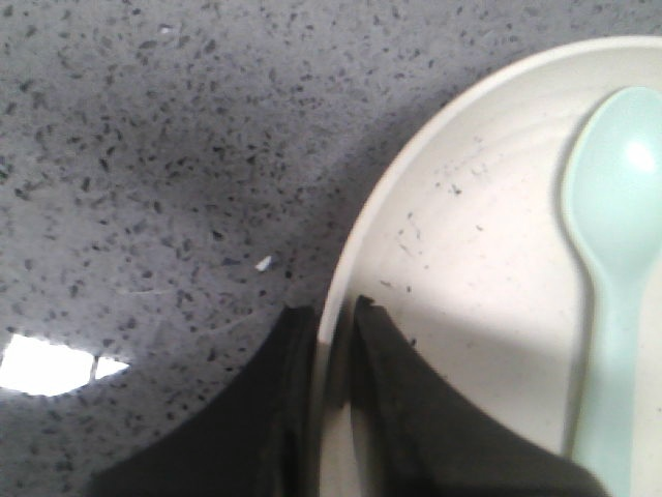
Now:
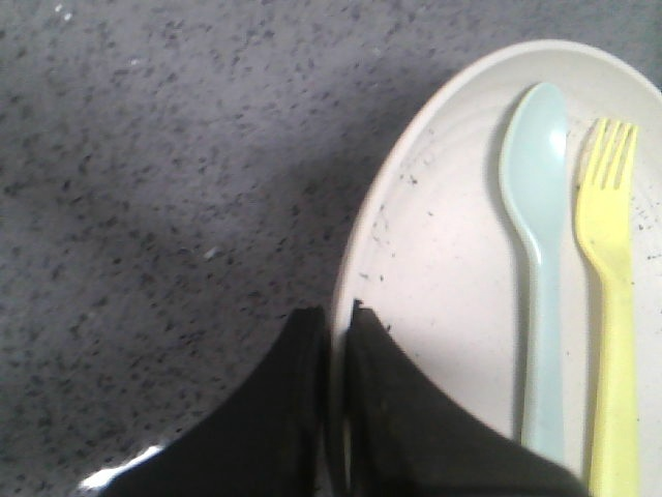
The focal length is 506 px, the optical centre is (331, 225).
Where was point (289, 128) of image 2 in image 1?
[367, 97]
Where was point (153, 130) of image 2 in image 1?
[190, 110]
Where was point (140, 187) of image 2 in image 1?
[173, 183]
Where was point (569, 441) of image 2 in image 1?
out of view
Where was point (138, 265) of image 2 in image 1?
[171, 281]
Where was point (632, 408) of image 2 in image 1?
out of view
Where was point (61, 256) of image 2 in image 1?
[80, 270]
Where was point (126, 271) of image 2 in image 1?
[157, 289]
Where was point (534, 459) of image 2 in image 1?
on the gripper
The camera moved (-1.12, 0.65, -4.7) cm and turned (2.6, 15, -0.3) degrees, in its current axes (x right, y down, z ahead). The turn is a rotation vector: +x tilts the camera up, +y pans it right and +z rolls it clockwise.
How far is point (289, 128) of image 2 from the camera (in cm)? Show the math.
Match in image 1: (367, 97)
Lens distortion: small
With the camera's turn undone = (367, 97) rotated by (-2.6, -15, 0.3) degrees = (234, 119)
Parallax in x = 234 - 289 = -55 px
Pixels from centre = 234 - 331 = -97 px
Depth = (focal length · move right - pixels from centre · move ahead) / parallax = (506 · (-1.12) - (-97) · (-4.7)) / (-55) = (-566.72 - 455.9) / (-55) = -1022.62 / (-55) = 18.6 cm
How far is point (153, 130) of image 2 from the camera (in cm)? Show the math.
Match in image 1: (190, 110)
Lens distortion: small
With the camera's turn undone = (190, 110) rotated by (-2.6, -15, 0.3) degrees = (35, 121)
Parallax in x = 35 - 153 = -118 px
Pixels from centre = 35 - 331 = -296 px
Depth = (focal length · move right - pixels from centre · move ahead) / parallax = (506 · (-1.12) - (-296) · (-4.7)) / (-118) = (-566.72 - 1391.2) / (-118) = -1957.92 / (-118) = 16.6 cm
